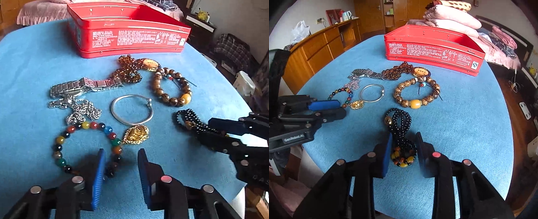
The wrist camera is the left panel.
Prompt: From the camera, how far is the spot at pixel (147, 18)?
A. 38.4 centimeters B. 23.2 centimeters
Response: A

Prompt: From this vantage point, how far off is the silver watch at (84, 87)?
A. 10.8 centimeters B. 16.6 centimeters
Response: B

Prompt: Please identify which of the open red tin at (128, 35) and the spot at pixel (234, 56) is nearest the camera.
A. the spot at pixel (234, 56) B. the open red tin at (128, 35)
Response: B

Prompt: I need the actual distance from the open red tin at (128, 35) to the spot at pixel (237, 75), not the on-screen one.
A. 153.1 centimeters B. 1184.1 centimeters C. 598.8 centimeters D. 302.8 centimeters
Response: A

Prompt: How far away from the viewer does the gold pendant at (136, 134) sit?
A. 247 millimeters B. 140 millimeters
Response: B

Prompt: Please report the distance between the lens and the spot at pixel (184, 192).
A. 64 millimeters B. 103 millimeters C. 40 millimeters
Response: A

